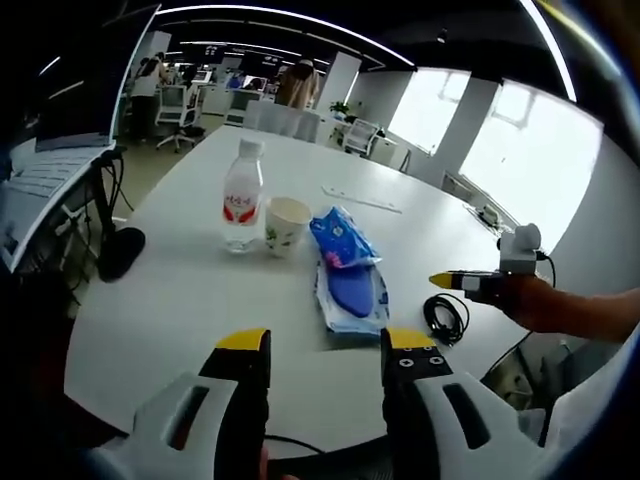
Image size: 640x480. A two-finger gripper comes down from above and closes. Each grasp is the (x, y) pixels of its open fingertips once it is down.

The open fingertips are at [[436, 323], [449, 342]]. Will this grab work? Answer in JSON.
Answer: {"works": false, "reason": "too_narrow"}

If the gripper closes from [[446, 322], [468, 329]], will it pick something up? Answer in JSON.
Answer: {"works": true}

